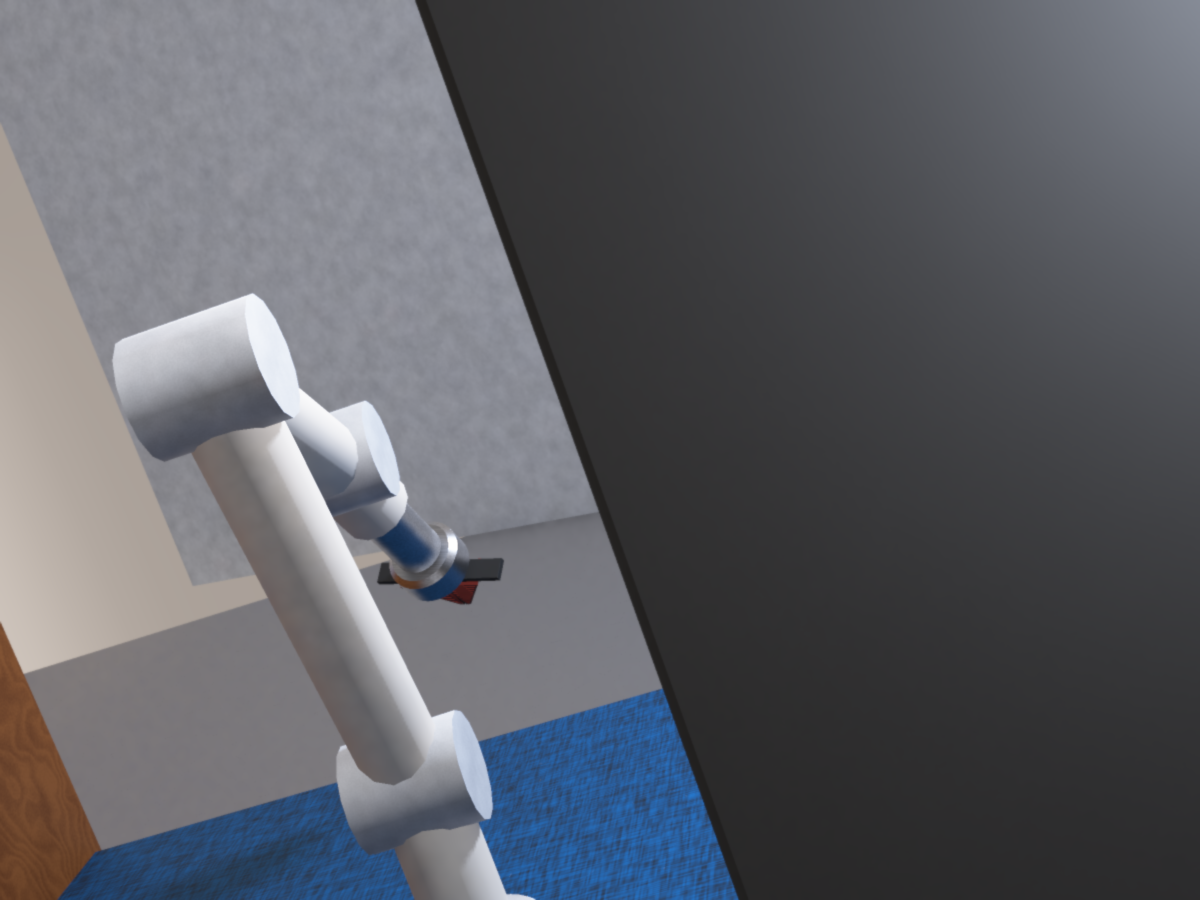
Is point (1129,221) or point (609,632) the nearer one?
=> point (1129,221)
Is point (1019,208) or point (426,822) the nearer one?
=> point (1019,208)
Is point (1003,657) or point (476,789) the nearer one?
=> point (1003,657)
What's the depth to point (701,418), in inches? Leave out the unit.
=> 24.0
